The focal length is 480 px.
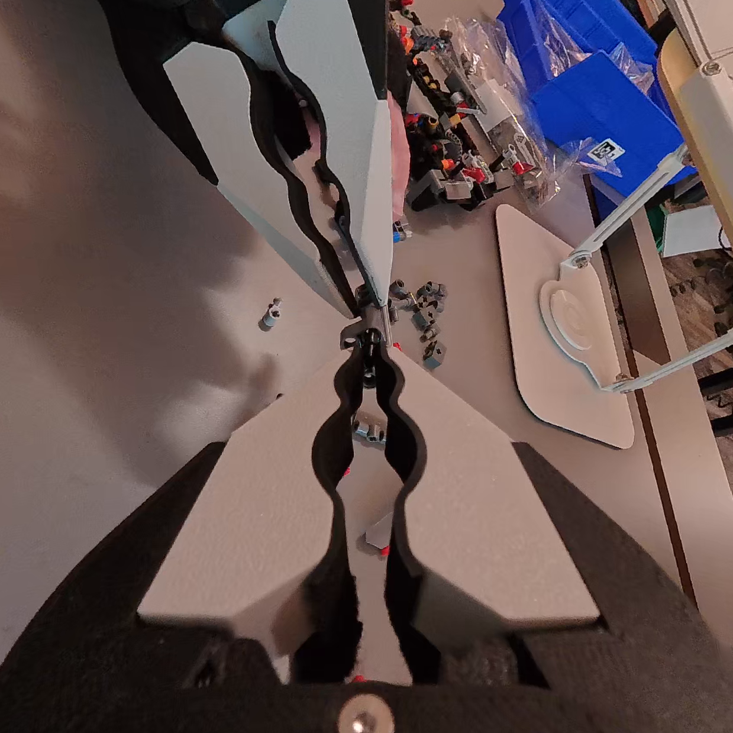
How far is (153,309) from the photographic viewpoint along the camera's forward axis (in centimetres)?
22.8

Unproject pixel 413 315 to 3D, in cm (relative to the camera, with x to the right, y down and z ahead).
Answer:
(3.3, -3.4, 33.5)

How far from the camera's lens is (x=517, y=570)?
0.223 ft

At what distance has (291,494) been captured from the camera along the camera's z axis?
0.265 feet

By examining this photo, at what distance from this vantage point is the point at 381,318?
6.81 inches

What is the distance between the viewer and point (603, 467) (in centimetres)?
40.2

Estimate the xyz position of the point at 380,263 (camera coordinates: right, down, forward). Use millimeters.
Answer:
(5, -35, 169)

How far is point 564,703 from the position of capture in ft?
0.160

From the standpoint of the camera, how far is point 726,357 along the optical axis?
3.348 meters

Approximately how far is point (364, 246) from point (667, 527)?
16.67 inches

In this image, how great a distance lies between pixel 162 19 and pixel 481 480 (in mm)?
176

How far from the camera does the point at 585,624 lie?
0.061 meters

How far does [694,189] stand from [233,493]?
3.062 ft

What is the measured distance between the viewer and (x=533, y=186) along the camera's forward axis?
50.9 cm

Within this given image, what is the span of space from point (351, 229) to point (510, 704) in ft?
0.464

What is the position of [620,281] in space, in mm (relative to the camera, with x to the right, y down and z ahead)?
(308, -101, 582)
